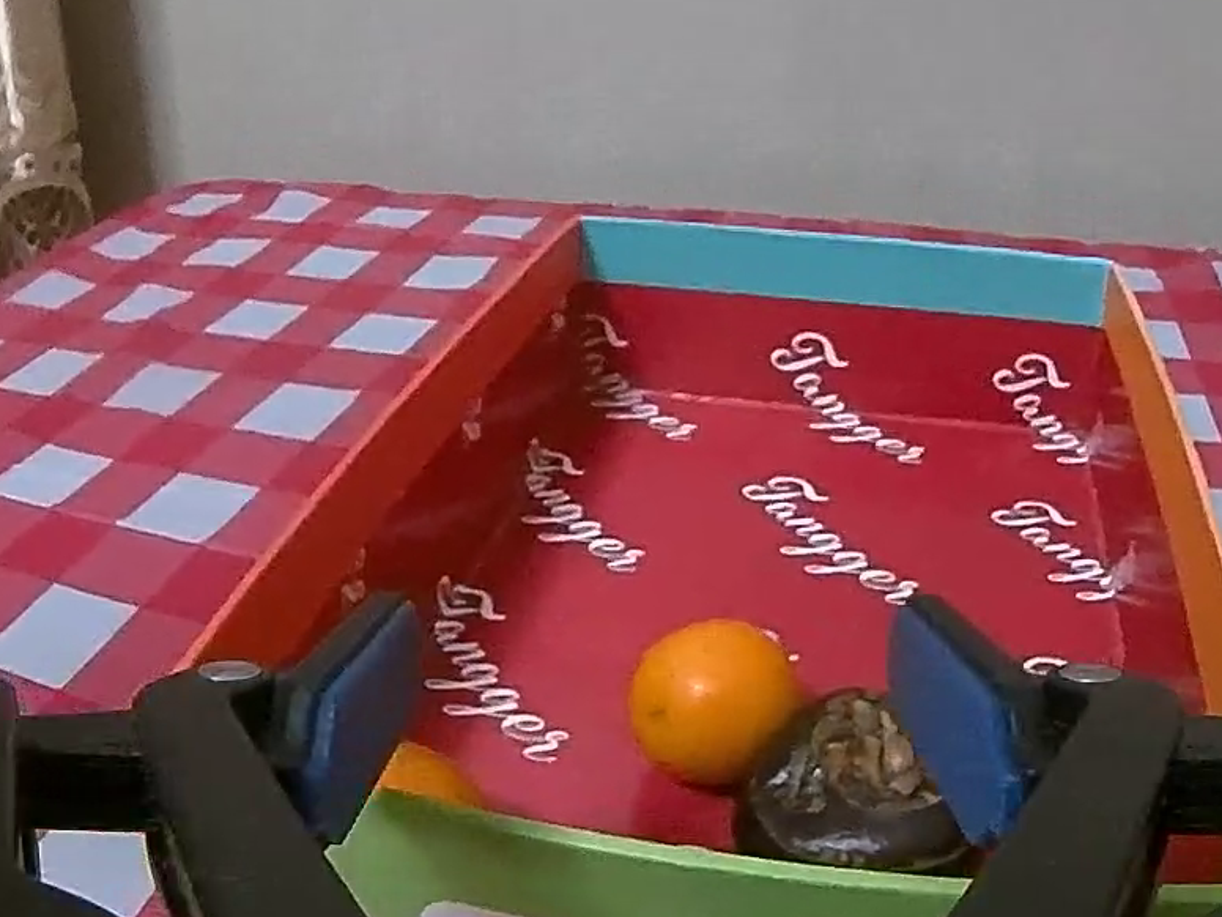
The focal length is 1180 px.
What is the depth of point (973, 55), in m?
0.548
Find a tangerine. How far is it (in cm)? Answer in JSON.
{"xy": [715, 686], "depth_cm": 21.4}
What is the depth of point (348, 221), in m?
0.554
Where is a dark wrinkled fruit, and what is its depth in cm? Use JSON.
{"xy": [836, 791], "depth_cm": 19.0}
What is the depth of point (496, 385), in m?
0.306
